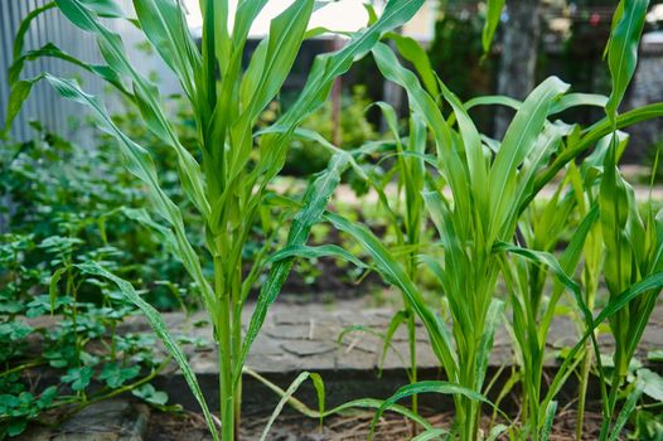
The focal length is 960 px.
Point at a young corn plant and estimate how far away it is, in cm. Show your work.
Pixel: (406, 213)
Edge pixels: (398, 35), (414, 410)
Size in pixels = √((414 - 398)² + (410 - 35)²) = 375 px
Physical size ≈ 80.0 cm
Distance from the camera = focal length · physical size / size in pixels = 960 · 80.0 / 375 = 204.8 cm
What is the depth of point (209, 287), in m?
1.85
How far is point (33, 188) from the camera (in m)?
2.79
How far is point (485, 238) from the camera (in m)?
1.79
